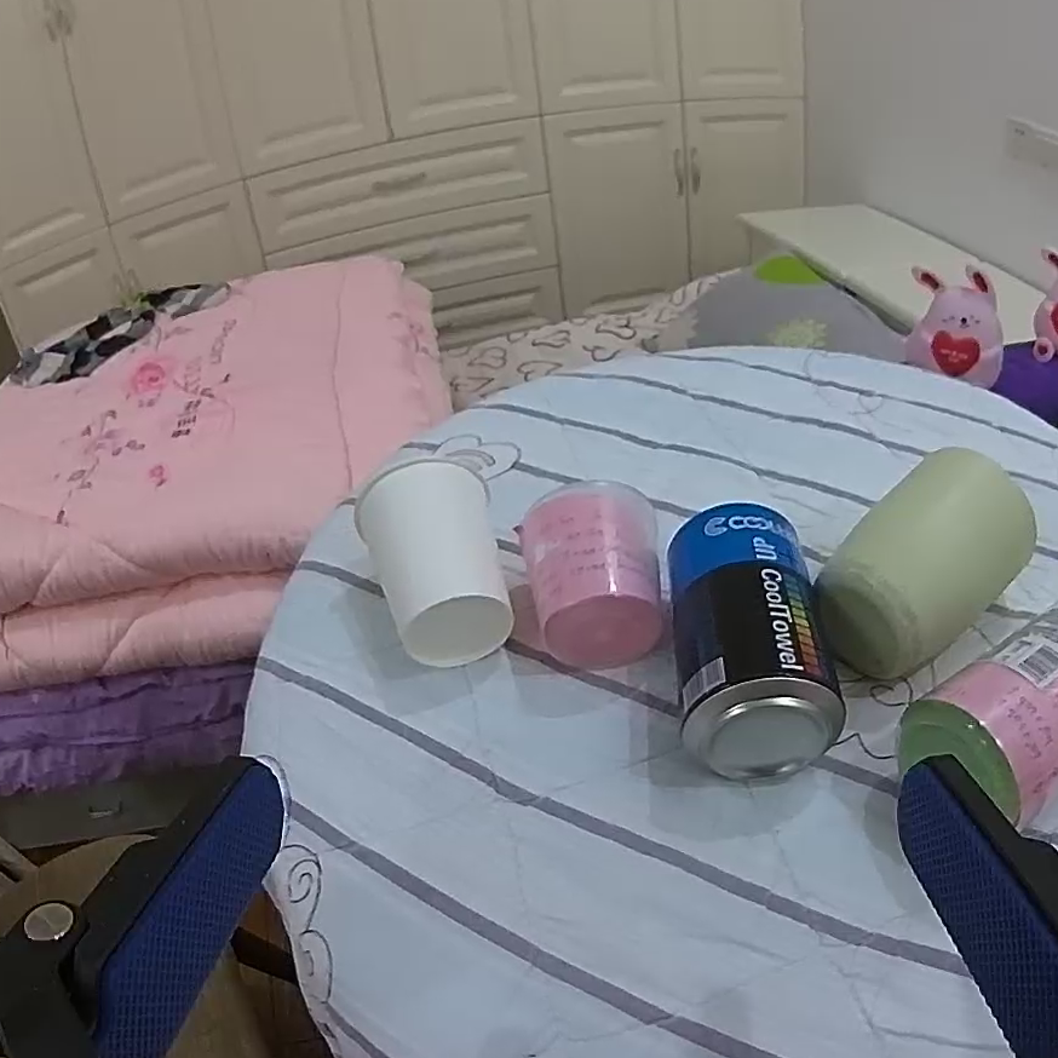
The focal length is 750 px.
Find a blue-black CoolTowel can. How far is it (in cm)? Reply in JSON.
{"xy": [754, 642], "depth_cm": 26.7}
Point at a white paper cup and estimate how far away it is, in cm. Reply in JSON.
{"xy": [436, 562], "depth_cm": 33.0}
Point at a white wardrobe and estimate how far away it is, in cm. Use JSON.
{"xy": [361, 17], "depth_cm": 141.2}
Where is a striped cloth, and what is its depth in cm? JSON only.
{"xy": [603, 962], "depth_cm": 23.2}
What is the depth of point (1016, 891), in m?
0.071
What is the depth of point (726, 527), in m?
0.320
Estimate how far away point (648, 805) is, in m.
0.282
